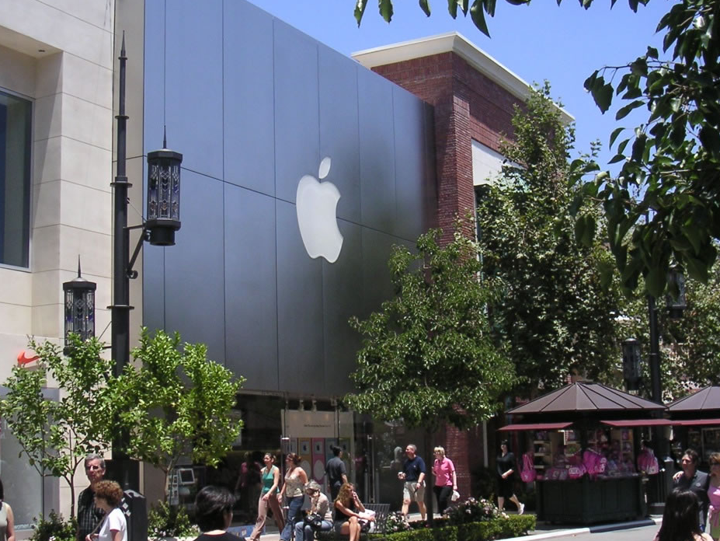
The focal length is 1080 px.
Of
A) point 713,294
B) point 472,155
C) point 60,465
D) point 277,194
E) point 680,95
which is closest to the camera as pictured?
point 680,95

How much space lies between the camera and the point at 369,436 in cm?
2806

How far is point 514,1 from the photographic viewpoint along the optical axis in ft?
19.5

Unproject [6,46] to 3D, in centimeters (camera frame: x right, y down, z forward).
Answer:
(-659, -418, 1990)

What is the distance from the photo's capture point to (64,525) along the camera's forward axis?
14802 millimetres

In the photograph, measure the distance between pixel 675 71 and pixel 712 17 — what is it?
13.0 inches

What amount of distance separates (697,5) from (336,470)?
1669 centimetres

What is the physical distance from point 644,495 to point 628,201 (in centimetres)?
2279

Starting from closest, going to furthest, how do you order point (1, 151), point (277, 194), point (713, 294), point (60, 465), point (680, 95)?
point (680, 95), point (60, 465), point (1, 151), point (277, 194), point (713, 294)

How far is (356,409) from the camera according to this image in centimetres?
2250

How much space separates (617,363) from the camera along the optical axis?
32.2m

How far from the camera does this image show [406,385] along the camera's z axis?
2188 centimetres

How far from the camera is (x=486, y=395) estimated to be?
71.2 feet

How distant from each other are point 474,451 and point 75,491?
13.8 metres

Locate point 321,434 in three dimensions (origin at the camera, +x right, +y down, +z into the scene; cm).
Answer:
(-94, 397, 2609)

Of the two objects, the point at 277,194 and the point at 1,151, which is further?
the point at 277,194

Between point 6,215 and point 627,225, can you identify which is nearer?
point 627,225

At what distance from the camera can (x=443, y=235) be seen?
3084cm

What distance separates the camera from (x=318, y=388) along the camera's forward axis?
25417mm

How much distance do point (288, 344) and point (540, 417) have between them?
6121 mm

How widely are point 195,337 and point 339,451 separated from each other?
3952 millimetres

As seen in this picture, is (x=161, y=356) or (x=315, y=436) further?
(x=315, y=436)

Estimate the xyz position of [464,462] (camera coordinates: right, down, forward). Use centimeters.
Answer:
(288, 528, 2994)
